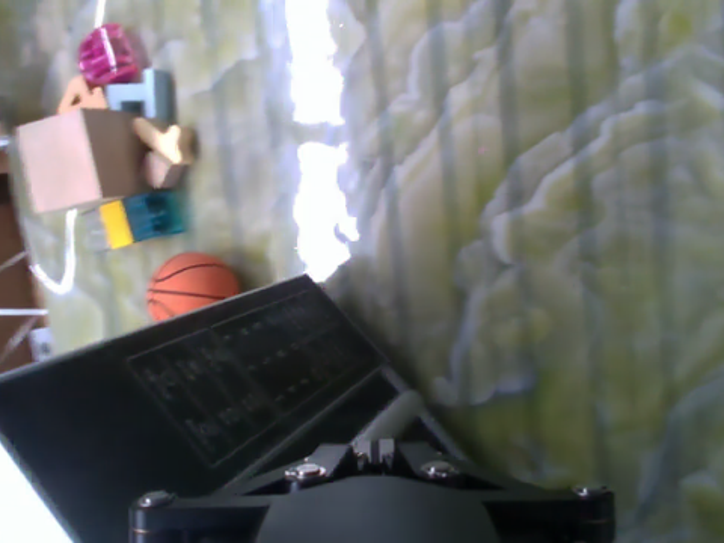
Estimate the camera's range to the point at x=58, y=254. Answer in centimetres. Return JSON.
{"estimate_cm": 55.3}
Looking at this photo, what's the depth of the point at x=231, y=302? Answer in centimetres. Return JSON.
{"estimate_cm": 35.0}
Which sits in front relative to the camera, the point at x=668, y=38 or the point at x=403, y=98? Return JSON.
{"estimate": "point at x=668, y=38"}
How far away from the viewer does the point at x=682, y=493 sit? Answer in centimetres. Return JSON.
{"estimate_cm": 39.5}
the depth at the point at x=245, y=445? Answer in centimetres. Return JSON.
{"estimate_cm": 28.4}
dist the point at x=682, y=493 to the point at x=403, y=98? Answer in centimetres. Return JSON.
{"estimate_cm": 28.9}
